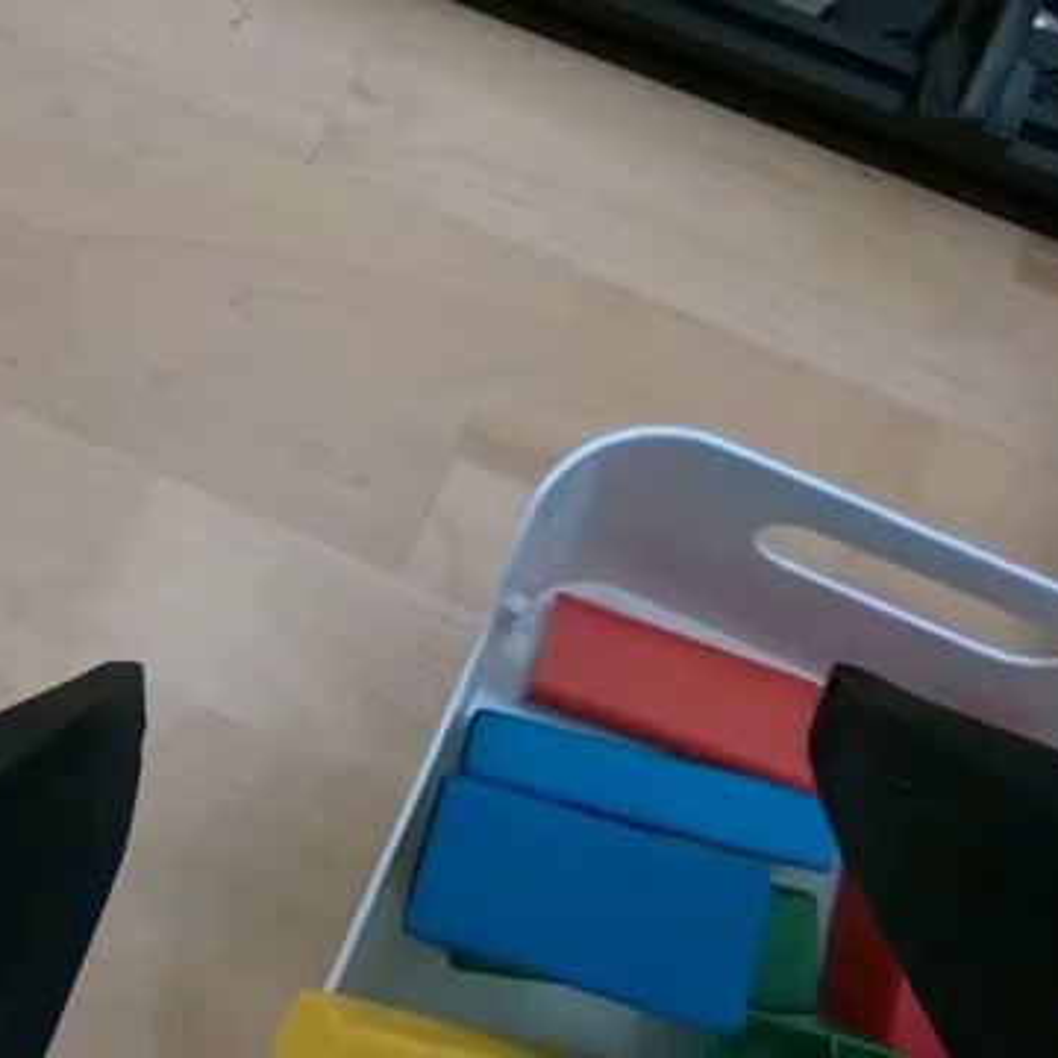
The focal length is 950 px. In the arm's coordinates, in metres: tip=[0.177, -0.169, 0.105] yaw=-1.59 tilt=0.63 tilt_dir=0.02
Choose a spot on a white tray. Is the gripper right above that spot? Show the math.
White tray: pixel (659, 501)
Going straight down, the gripper lands at: (466, 732)
Error right in the picture ≈ 0.035 m
Error up in the picture ≈ 0.041 m
Picture right, in the arm's axes = (cos(yaw), sin(yaw)) = (cos(-1.59), sin(-1.59)) = (-0.019, -1.000)
Picture up, in the arm's axes = (-sin(yaw), cos(yaw)) = (1.000, -0.019)
Move = error right * picture right + error up * picture up = 0.035 * (-0.019, -1.000) + 0.041 * (1.000, -0.019) = (0.040, -0.036) m
New position = tip + move = (0.177, -0.169) + (0.040, -0.036) = (0.217, -0.205) m
Distance to move = sqrt(0.040^2 + (-0.036)^2) = 0.054 m
Lined up (within 0.02 m)? 0.054 >= 0.02, so no
